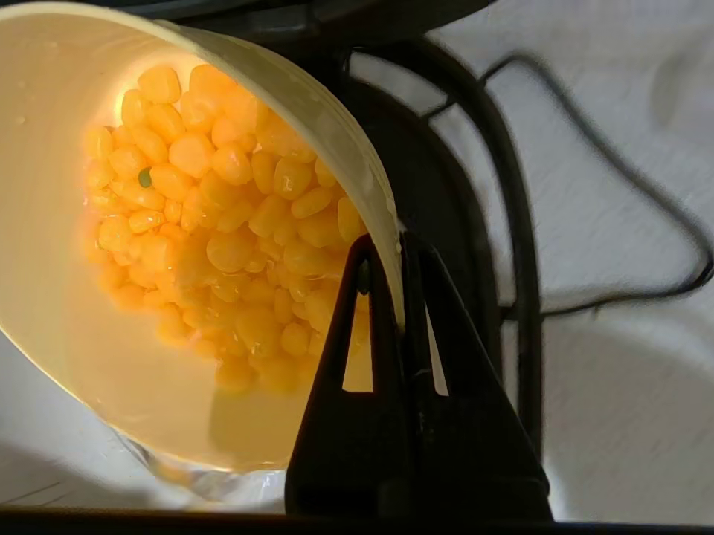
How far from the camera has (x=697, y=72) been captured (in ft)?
1.077

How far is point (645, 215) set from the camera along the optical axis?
1.077ft

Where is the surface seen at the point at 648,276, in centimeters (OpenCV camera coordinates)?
(19.5, 0.6, 32.3)

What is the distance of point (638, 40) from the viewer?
0.330 meters

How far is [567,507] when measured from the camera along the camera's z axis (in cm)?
30.7

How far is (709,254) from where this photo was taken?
318mm

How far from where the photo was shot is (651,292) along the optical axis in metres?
0.322

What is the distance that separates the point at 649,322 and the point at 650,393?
0.151 feet

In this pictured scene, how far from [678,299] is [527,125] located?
154mm

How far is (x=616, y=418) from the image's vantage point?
0.311m

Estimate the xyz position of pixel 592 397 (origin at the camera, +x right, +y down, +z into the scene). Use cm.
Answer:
(15.4, 8.6, 31.7)

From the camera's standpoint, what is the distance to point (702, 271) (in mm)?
317

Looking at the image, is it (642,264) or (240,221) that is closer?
(240,221)

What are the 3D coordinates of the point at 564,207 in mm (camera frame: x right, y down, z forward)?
(144, -42, 337)

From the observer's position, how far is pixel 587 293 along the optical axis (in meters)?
0.329

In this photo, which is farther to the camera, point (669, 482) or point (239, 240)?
point (669, 482)

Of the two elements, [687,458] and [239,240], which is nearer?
[239,240]

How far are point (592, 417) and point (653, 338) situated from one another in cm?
6.5

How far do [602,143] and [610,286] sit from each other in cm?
10.0

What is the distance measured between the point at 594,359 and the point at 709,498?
99mm

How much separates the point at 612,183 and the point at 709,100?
8.3 cm
